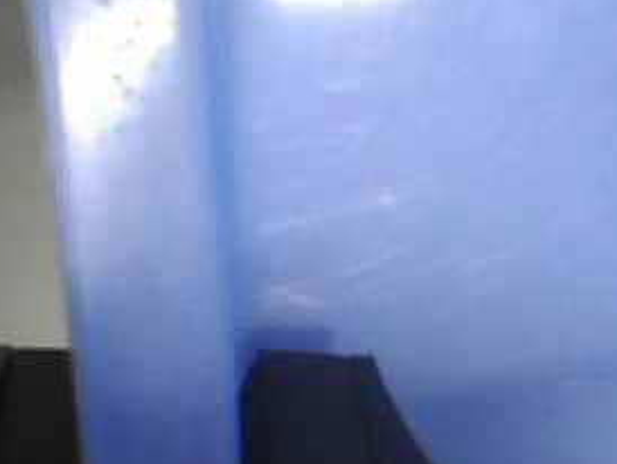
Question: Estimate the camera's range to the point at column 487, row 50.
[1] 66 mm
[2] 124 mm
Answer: [2] 124 mm

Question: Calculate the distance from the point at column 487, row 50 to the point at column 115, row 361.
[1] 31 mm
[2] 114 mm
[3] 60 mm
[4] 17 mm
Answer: [3] 60 mm

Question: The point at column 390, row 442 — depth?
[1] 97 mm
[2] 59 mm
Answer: [1] 97 mm

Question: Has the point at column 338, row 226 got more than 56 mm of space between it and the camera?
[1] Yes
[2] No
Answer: [1] Yes

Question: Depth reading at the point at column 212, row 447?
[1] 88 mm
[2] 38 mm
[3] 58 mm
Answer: [1] 88 mm

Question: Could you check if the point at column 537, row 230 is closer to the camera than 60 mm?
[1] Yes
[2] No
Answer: [2] No

